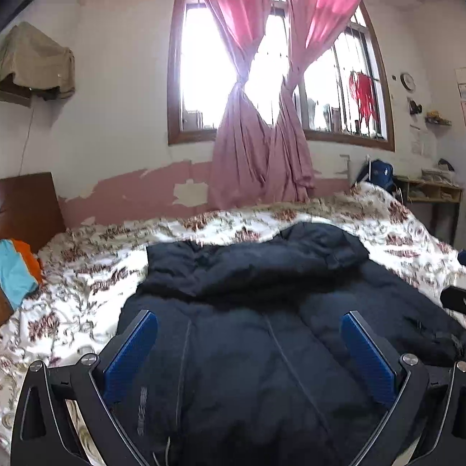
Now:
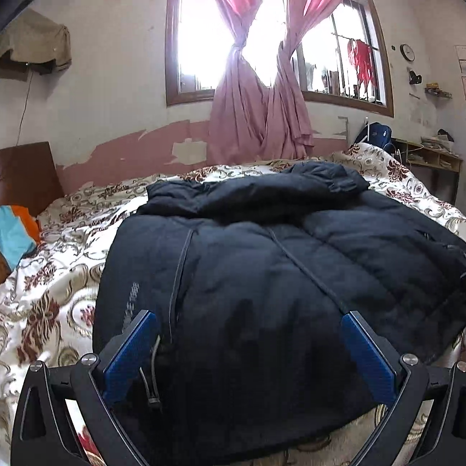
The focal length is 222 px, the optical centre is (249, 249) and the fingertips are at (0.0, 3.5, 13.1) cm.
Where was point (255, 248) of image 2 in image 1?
[251, 348]
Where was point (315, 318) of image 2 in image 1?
[300, 432]
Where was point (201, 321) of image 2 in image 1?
[203, 434]
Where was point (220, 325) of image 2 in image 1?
[219, 439]
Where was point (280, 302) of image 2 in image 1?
[271, 416]
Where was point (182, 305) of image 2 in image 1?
[187, 416]
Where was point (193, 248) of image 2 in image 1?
[192, 350]
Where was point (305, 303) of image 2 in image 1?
[292, 420]
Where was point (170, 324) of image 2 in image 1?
[177, 432]
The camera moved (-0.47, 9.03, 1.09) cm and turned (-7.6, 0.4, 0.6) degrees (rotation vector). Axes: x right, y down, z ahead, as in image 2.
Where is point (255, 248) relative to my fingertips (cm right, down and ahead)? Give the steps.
Same point in image 1: (251, 348)
Lens distortion: too large to triangulate
Depth ≈ 22.1 cm
Right of the camera = (x − centre x) × depth ÷ focal length = (255 − 249) × 22.1 ÷ 222 = 0.6 cm
Down from the camera = (y − centre y) × depth ÷ focal length = (248 − 249) × 22.1 ÷ 222 = -0.1 cm
Offset = (right, down, depth) − fingertips = (0.6, -0.1, 22.1) − (0.0, 3.5, 13.1) = (0.6, -3.6, 9.0) cm
Would the fingertips close on that exact spot? no
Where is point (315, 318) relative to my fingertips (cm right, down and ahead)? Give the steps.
Same point in image 1: (300, 432)
Lens distortion: too large to triangulate
Depth ≈ 14.6 cm
Right of the camera ≈ 4.6 cm
Down from the camera ≈ 4.8 cm
Offset = (right, down, depth) − fingertips = (4.6, 4.8, 14.6) − (0.0, 3.5, 13.1) = (4.6, 1.3, 1.5) cm
Would the fingertips close on that exact spot? maybe
